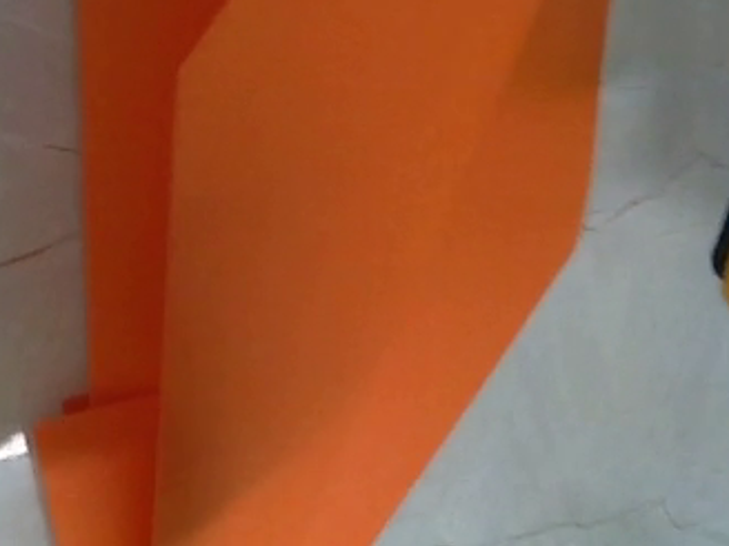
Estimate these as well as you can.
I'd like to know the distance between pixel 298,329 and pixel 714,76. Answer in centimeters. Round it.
Close to 10 cm.
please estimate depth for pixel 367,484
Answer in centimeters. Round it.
15 cm.
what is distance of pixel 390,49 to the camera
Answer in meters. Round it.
Its depth is about 0.12 m.
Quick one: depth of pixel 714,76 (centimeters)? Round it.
It's about 18 cm away.
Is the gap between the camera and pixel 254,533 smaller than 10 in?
Yes
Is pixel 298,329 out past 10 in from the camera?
No
